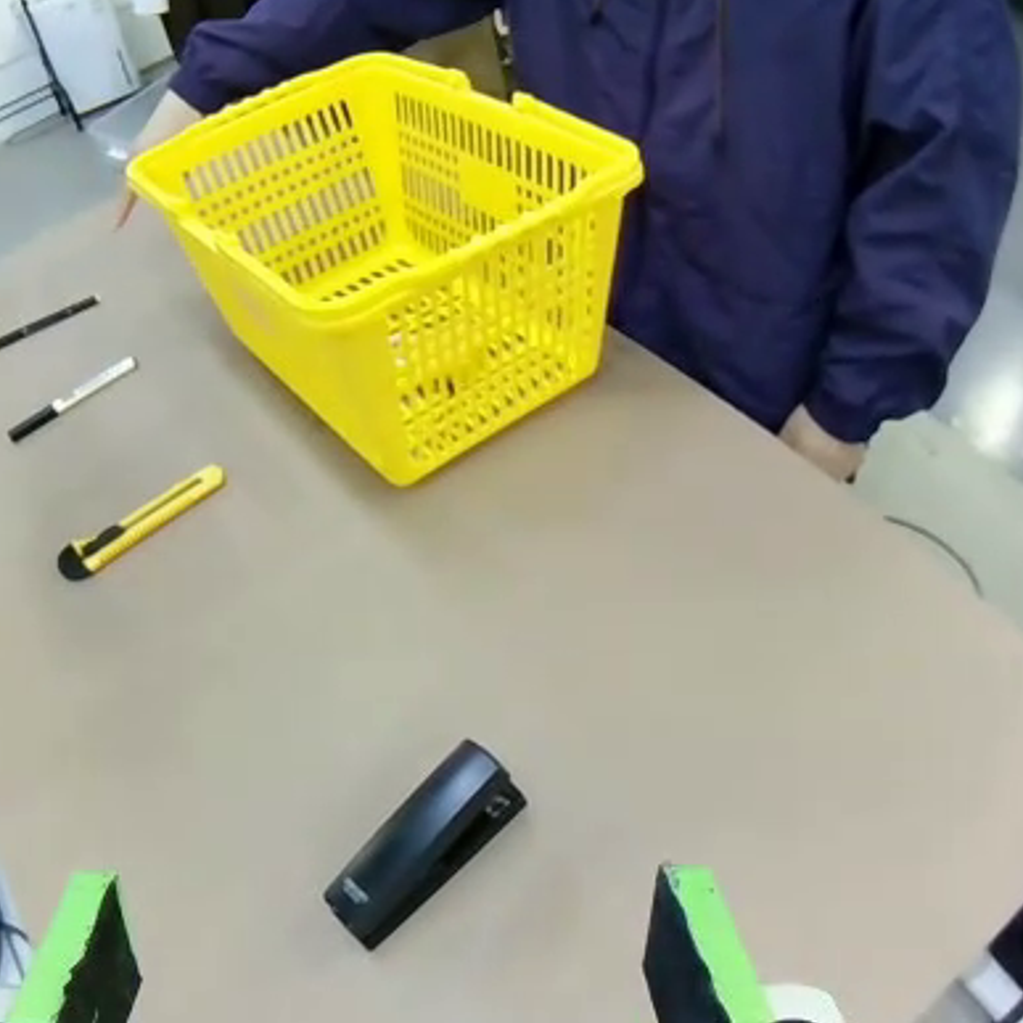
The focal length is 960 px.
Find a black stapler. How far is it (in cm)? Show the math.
Position in the image: (426, 841)
Edges: (343, 925), (500, 768)
Size in the image = sqrt((500 - 343)^2 + (925 - 768)^2) = 222 px
Physical size: about 11.3 cm
Depth = focal length * physical size / size in the image = 960 * 11.3 / 222 = 48.9 cm
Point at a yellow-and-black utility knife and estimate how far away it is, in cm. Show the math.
Position in the image: (141, 524)
Edges: (62, 570), (226, 478)
Size in the image = sqrt((226 - 62)^2 + (570 - 478)^2) = 188 px
Physical size: about 14.4 cm
Depth = focal length * physical size / size in the image = 960 * 14.4 / 188 = 73.5 cm
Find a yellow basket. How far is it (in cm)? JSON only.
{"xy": [403, 236], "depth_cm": 85.9}
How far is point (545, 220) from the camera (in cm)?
54.1
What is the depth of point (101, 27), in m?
3.456
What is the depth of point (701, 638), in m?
0.556
